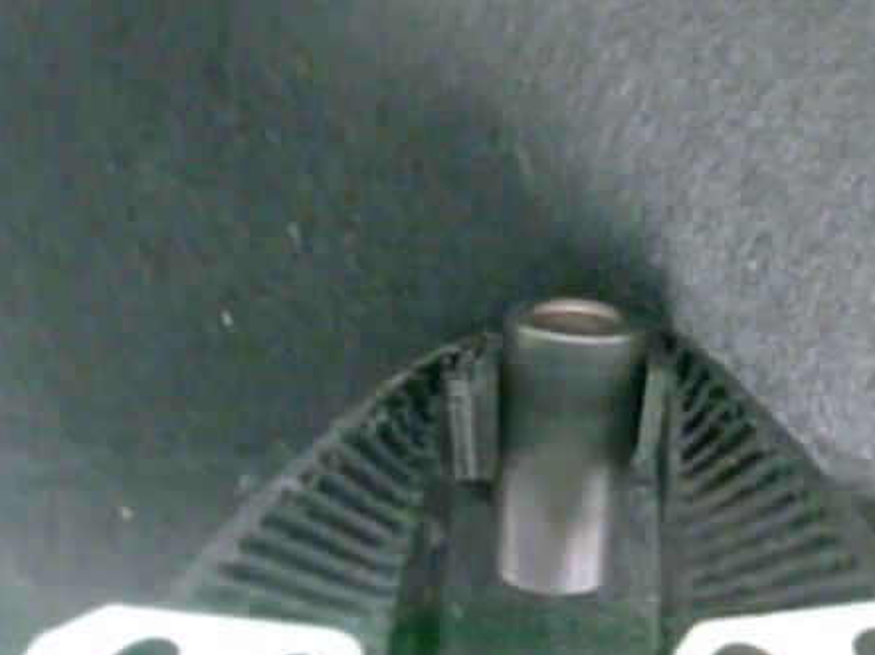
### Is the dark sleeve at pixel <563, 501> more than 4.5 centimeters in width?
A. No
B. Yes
A

